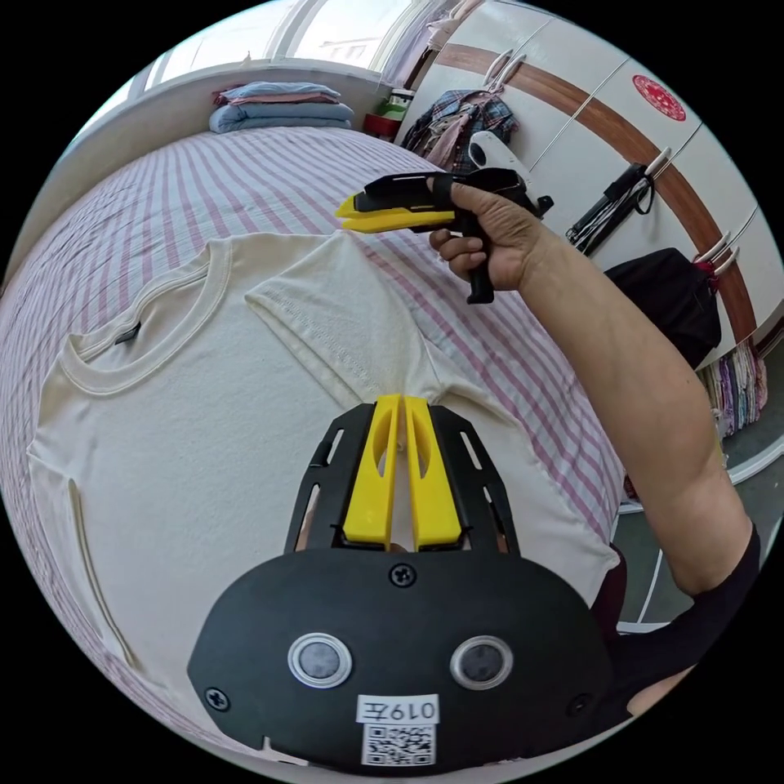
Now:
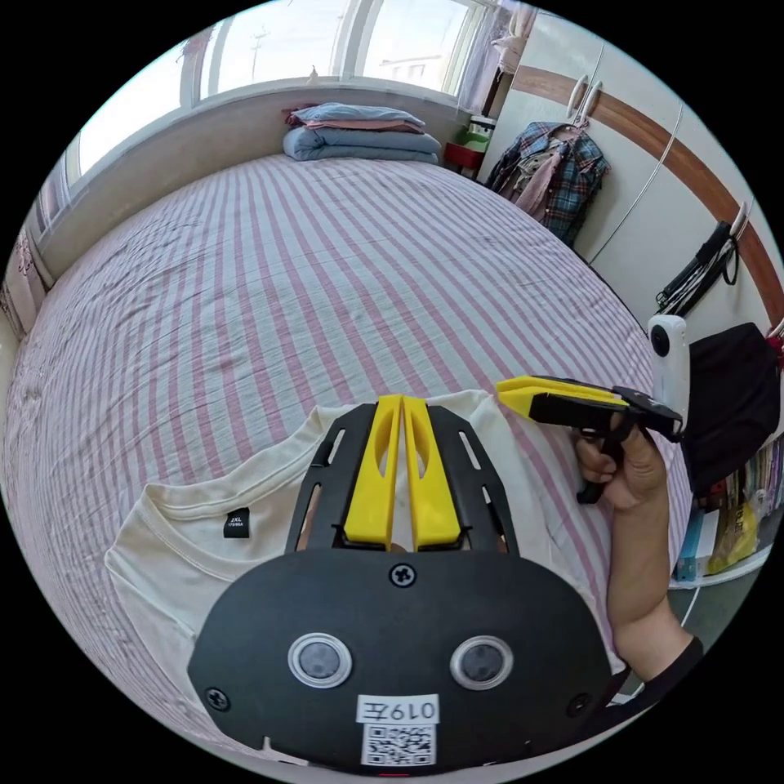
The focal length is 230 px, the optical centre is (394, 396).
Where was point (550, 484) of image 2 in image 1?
[422, 300]
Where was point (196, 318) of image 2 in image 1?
[128, 234]
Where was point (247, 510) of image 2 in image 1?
[139, 322]
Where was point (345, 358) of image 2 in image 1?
[235, 228]
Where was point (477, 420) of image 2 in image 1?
[334, 243]
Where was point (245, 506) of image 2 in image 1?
[138, 319]
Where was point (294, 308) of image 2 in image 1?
[203, 210]
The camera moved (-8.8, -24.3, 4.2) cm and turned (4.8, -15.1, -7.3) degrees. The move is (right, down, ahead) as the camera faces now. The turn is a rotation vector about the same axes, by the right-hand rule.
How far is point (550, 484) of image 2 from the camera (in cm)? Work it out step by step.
Match in image 1: (422, 300)
Lens distortion: too large to triangulate
Depth ≈ 28.7 cm
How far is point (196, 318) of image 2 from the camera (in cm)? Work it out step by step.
Match in image 1: (128, 234)
Lens distortion: too large to triangulate
Depth ≈ 30.5 cm
